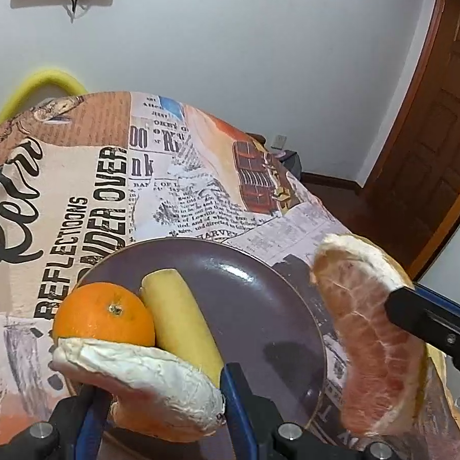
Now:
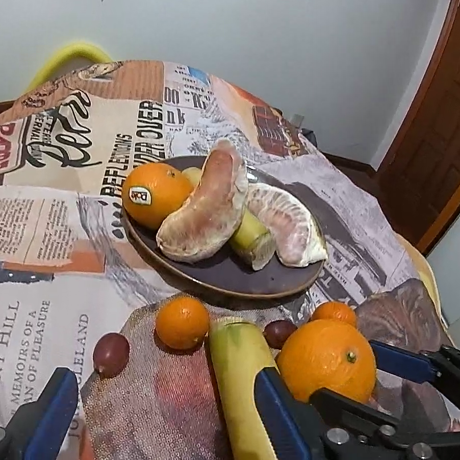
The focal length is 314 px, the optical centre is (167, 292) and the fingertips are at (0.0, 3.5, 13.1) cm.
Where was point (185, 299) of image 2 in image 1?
out of view
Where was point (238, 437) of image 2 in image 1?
out of view
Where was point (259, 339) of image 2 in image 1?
out of view
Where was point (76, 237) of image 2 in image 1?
[5, 390]
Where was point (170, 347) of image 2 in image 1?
out of view
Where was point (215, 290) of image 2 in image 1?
out of view
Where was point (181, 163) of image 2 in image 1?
[138, 264]
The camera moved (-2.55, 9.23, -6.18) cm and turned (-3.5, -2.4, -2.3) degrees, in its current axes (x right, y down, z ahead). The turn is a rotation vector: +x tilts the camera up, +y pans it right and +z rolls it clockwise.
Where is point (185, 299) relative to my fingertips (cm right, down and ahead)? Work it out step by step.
Match in image 1: out of view, so can't triangulate
Estimated depth ≈ 19.3 cm
Right of the camera = (x - centre x) * depth / focal length = (185 - 167) * 19.3 / 314 = 1.1 cm
Down from the camera = (y - centre y) * depth / focal length = (299 - 292) * 19.3 / 314 = 0.4 cm
Offset = (right, down, depth) - fingertips = (1.1, 0.4, 19.3) - (0.0, 3.5, 13.1) = (1.1, -3.1, 6.2) cm
Between the fingers? no
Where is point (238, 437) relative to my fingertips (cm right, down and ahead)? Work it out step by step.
Match in image 1: out of view, so can't triangulate
Estimated depth ≈ 14.7 cm
Right of the camera ≈ 3.7 cm
Down from the camera ≈ 7.5 cm
Offset = (right, down, depth) - fingertips = (3.7, 7.5, 14.7) - (0.0, 3.5, 13.1) = (3.7, 4.0, 1.6) cm
Between the fingers? no
